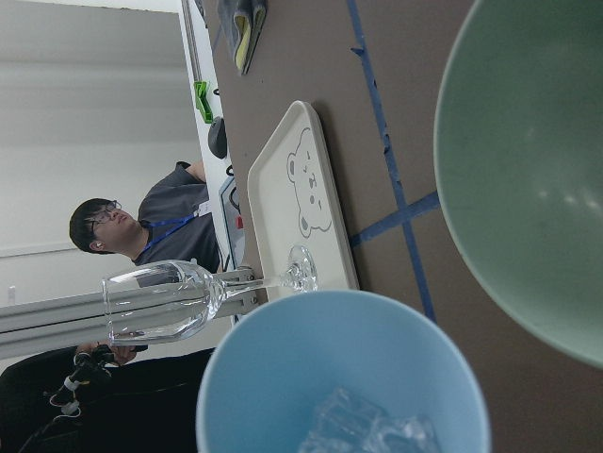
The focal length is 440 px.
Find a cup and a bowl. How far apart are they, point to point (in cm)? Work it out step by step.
Cup: at (340, 378), depth ≈ 20.1 cm
Bowl: at (529, 170), depth ≈ 18.5 cm
Difference in the image plane ≈ 12.2 cm
Depth difference = 20.1 - 18.5 = 1.6 cm
Straight-line distance = √(difference in the image plane² + depth difference²) = √(12.2² + 1.6²) = 12.3 cm
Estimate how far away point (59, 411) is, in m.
1.112
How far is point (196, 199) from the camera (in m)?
1.686
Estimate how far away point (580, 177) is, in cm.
17.6
